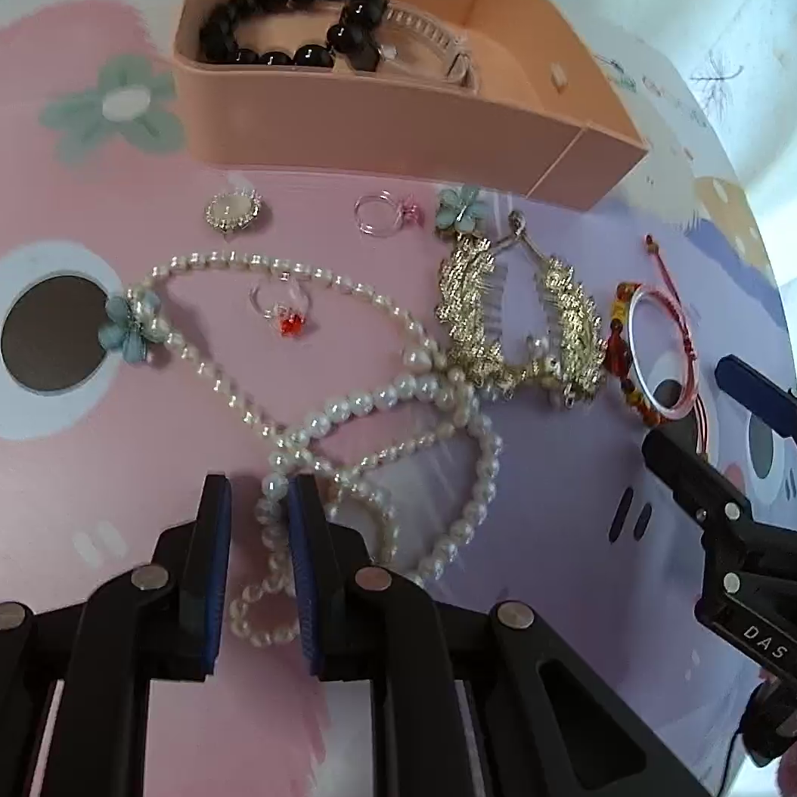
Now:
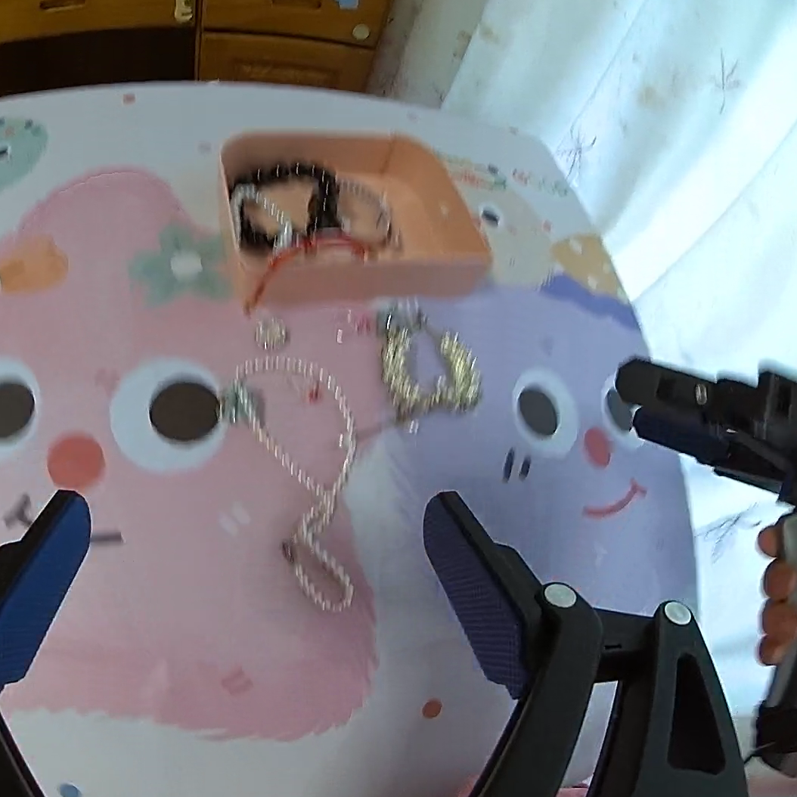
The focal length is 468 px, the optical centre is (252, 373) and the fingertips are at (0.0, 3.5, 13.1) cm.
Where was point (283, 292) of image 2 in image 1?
[271, 141]
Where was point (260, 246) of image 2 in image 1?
[240, 62]
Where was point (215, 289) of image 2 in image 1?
[159, 135]
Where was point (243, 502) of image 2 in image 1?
[119, 516]
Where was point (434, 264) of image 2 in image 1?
[548, 117]
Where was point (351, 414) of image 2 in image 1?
[365, 382]
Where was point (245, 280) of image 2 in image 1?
[202, 109]
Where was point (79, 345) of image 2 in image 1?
out of view
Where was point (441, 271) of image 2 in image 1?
[561, 134]
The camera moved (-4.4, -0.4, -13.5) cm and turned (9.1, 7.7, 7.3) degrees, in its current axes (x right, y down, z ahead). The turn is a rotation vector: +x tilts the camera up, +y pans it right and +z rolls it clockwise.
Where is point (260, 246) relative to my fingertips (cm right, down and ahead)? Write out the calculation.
In image 1: (240, 62)
Lens distortion: large, but it mostly cancels out here
With the camera's turn undone = (240, 62) rotated by (-9.1, -7.7, -7.3) degrees = (148, 163)
Parallax in x = 148 − 260 = -112 px
Pixels from centre = 148 − 252 = -104 px
Depth = (focal length × move right − pixels from centre × move ahead) / parallax = (468 × (-4.4) − (-104) × (-13.5)) / (-112) = (-2059.2 − 1404) / (-112) = -3463.2 / (-112) = 30.9 cm
Right of the camera ≈ 0.6 cm
Down from the camera ≈ -8.6 cm
Offset = (right, down, depth) − fingertips = (0.6, -8.6, 30.9) − (0.0, 3.5, 13.1) = (0.6, -12.1, 17.8) cm
Would closing now pinch that exact spot? no
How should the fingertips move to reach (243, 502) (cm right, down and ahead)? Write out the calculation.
In image 1: (119, 516)
Lens distortion: small
With the camera's turn undone = (119, 516) rotated by (-9.1, -7.7, -7.3) degrees = (63, 634)
Parallax in x = 63 − 243 = -180 px
Pixels from centre = 63 − 252 = -189 px
Depth = (focal length × move right − pixels from centre × move ahead) / parallax = (468 × (-4.4) − (-189) × (-13.5)) / (-180) = (-2059.2 − 2551.5) / (-180) = -4610.7 / (-180) = 25.6 cm
Right of the camera ≈ -0.5 cm
Down from the camera ≈ 7.3 cm
Offset = (right, down, depth) − fingertips = (-0.5, 7.3, 25.6) − (0.0, 3.5, 13.1) = (-0.5, 3.8, 12.5) cm
Would closing now pinch that exact spot? no
